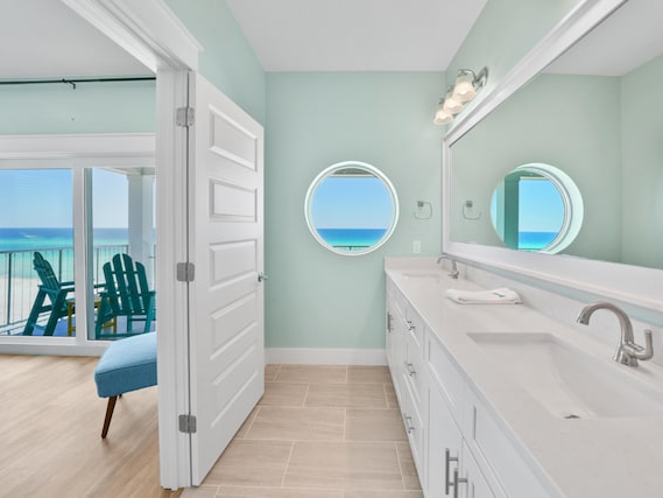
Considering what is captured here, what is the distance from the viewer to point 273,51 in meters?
2.80

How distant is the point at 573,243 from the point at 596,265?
0.47ft

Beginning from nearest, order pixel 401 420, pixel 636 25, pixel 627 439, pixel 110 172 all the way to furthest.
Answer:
1. pixel 627 439
2. pixel 636 25
3. pixel 401 420
4. pixel 110 172

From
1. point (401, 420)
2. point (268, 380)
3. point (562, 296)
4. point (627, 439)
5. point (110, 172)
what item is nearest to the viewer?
point (627, 439)

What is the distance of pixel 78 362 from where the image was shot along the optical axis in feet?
11.0

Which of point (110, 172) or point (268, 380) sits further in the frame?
point (110, 172)

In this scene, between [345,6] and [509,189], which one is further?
[345,6]

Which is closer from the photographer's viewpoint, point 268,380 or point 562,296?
point 562,296

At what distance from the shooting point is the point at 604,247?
1134mm

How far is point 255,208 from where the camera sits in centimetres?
243

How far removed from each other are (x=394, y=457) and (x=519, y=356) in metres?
1.09

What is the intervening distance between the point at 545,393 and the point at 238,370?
5.59 ft

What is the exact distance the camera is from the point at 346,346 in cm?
315

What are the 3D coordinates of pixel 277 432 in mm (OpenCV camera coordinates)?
(-329, 1135, 2147)

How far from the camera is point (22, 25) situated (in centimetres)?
244

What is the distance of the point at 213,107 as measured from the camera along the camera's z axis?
1.82 metres

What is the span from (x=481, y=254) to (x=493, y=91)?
0.99m

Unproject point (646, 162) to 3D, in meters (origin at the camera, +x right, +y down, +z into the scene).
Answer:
(0.91, -0.25, 0.96)

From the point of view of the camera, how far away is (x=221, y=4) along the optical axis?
216 centimetres

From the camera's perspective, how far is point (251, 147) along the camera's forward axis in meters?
2.33

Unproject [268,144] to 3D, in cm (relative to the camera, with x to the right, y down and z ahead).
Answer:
(-56, -95, 314)

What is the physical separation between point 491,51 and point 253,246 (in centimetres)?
197

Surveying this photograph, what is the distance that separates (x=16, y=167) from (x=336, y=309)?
3.48m
